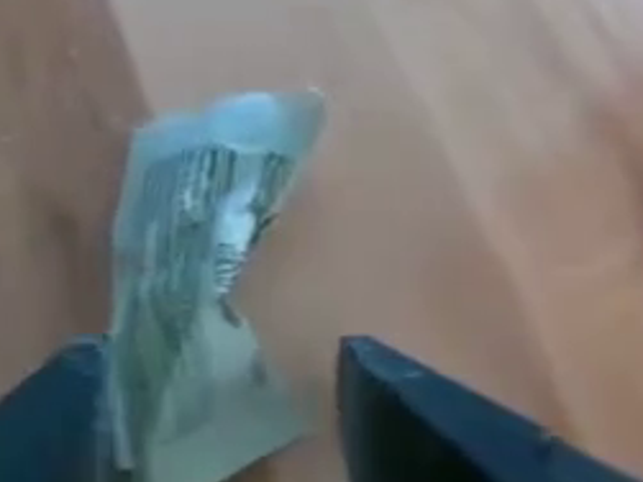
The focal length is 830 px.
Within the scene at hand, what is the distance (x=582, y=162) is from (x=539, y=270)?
2.2 centimetres

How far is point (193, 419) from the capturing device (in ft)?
0.344

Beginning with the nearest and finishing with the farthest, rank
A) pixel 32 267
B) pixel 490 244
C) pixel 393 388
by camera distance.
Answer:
pixel 393 388 < pixel 32 267 < pixel 490 244

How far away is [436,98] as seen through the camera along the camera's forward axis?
0.142 metres

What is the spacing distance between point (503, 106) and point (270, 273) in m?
0.051

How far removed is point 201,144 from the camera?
109 mm

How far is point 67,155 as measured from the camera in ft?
0.397

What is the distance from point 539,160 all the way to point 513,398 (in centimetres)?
4.0

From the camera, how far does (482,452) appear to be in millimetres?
77

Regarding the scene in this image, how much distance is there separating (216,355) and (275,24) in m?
0.062

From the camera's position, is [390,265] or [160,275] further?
[390,265]

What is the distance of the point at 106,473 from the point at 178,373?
0.053 ft

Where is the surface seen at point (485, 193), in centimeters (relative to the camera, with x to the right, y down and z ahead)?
(2.5, -0.7, 13.7)

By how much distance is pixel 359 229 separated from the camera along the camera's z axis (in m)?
0.129

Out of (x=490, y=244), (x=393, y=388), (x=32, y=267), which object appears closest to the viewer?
(x=393, y=388)

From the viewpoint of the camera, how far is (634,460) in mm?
126

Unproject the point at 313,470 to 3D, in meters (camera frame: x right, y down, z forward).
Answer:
(-0.001, 0.030, 0.113)

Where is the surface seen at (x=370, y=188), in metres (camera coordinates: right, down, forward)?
(0.007, -0.008, 0.132)

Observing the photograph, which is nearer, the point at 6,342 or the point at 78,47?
the point at 6,342

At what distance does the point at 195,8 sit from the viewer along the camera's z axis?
0.137 meters

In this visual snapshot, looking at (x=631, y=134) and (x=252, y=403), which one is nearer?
(x=252, y=403)

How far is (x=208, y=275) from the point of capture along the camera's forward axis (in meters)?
0.103
